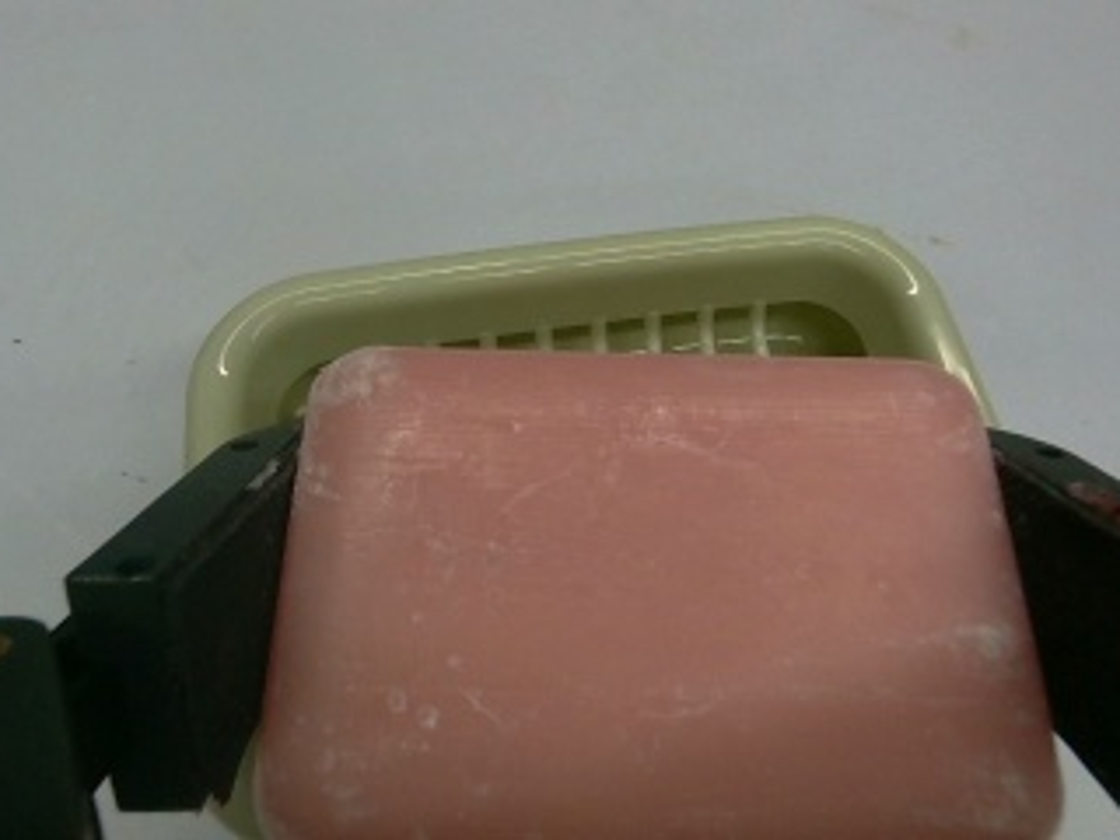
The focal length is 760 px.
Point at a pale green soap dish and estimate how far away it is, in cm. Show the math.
Position in the image: (547, 292)
Endpoints: (196, 355), (951, 319)
Size in the image = √((951 - 196)² + (355 - 319)²) = 756 px
Physical size ≈ 12.1 cm
Distance from the camera = focal length × physical size / size in the image = 760 × 12.1 / 756 = 12.2 cm
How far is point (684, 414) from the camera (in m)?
0.07
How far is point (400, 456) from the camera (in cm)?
6.9
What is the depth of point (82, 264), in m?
0.16
